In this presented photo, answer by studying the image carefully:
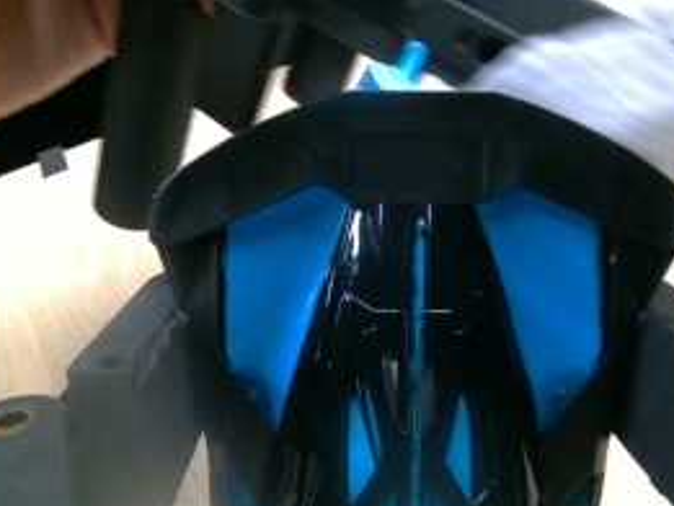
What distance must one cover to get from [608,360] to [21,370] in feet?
1.00

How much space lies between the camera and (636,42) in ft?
0.25

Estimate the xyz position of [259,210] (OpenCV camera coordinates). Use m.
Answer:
(-0.010, -0.005, 0.072)

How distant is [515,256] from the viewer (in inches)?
2.85

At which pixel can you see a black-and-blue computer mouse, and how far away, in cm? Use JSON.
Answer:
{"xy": [409, 318], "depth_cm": 7.6}

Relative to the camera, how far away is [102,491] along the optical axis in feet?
0.22

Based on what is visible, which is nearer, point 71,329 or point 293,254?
point 293,254

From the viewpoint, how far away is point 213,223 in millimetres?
72

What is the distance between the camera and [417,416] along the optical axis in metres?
0.08

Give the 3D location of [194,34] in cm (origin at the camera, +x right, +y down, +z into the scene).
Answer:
(-3.4, -5.2, 13.6)

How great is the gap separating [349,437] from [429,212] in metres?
0.03

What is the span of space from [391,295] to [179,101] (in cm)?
9.7

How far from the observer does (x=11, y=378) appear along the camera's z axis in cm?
29.5

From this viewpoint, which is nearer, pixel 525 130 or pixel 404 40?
pixel 525 130

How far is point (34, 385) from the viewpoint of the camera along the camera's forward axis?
288 mm

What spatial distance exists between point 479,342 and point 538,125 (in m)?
0.03

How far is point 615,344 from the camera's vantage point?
0.07m

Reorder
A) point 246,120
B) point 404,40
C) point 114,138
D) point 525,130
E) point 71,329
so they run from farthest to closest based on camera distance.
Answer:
point 71,329, point 114,138, point 246,120, point 404,40, point 525,130
